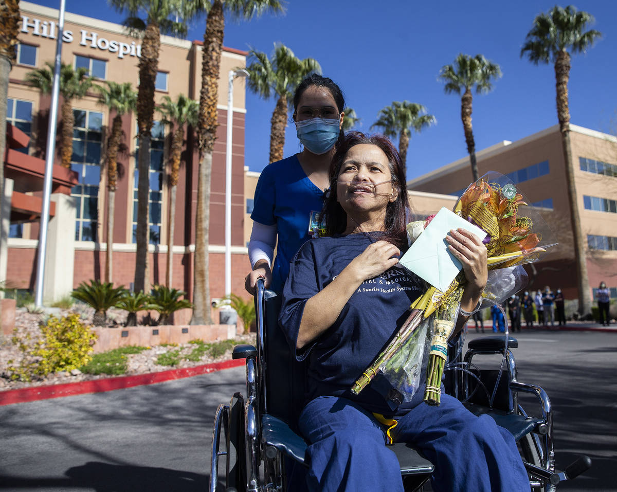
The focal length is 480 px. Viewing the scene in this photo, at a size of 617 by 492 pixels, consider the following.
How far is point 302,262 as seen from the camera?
1996 millimetres

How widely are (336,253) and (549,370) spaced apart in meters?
6.52

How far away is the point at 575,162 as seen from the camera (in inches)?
1412

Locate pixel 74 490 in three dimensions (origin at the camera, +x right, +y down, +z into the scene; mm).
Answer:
(-1477, 1540, 3031)

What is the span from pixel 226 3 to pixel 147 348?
35.9 ft

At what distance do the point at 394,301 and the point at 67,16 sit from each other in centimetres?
3309

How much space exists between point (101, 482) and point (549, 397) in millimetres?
4622

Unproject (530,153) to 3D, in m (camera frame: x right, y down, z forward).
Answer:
(17.74, -7.34, 38.34)

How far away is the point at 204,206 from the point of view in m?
14.1

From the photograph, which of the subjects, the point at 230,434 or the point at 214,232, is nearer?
the point at 230,434

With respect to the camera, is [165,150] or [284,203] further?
[165,150]

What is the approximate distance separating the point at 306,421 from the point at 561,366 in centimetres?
733

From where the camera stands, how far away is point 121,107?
89.0 ft

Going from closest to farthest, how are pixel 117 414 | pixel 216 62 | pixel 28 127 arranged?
pixel 117 414 < pixel 216 62 < pixel 28 127

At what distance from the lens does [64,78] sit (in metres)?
25.1

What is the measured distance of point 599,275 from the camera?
116 feet

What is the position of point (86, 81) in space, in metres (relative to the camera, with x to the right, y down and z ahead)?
(-11.99, -8.89, 25.97)

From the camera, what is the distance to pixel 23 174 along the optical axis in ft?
55.5

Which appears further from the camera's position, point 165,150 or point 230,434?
point 165,150

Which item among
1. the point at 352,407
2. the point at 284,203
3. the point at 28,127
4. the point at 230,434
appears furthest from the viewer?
the point at 28,127

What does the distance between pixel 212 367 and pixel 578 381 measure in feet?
19.5

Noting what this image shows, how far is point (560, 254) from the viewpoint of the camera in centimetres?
3606

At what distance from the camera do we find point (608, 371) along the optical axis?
7051mm
